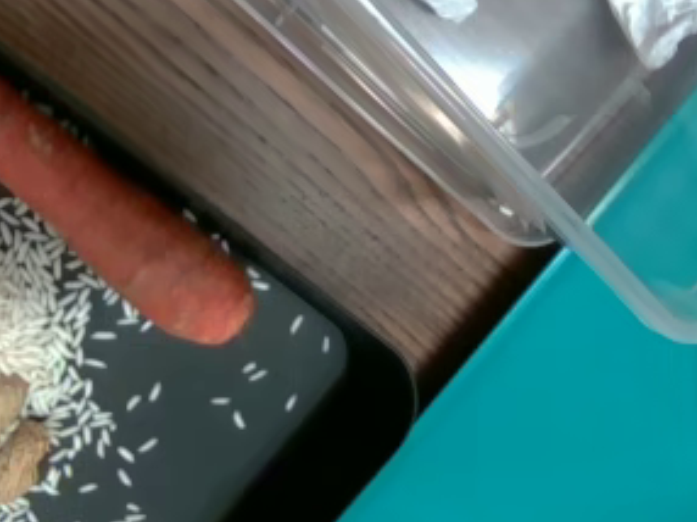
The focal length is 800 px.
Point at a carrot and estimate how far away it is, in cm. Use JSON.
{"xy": [142, 247], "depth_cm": 21.2}
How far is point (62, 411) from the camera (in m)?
0.24
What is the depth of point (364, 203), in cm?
25.8
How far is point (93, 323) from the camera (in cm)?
23.7
